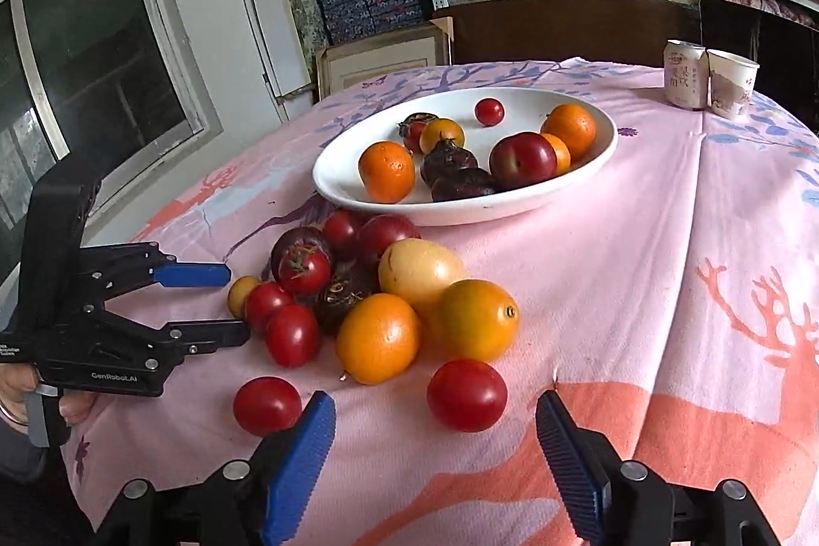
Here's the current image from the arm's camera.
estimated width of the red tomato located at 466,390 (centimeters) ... 3.0
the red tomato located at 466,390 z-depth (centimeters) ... 13.2
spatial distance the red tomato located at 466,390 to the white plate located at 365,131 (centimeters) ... 31.9
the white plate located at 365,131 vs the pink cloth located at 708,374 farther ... white plate
